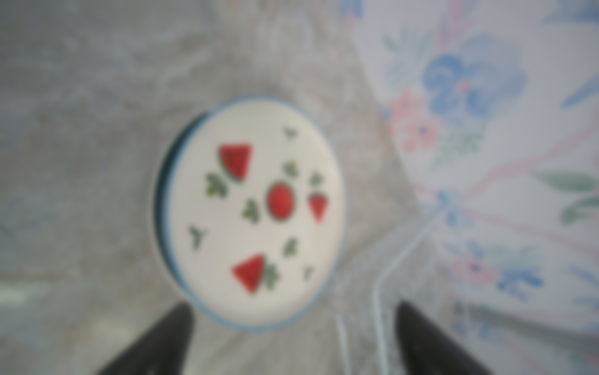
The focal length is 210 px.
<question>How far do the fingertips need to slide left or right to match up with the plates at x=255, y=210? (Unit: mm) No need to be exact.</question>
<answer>left by 35</answer>
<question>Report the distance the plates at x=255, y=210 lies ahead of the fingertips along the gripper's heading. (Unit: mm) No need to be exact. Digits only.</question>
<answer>115</answer>
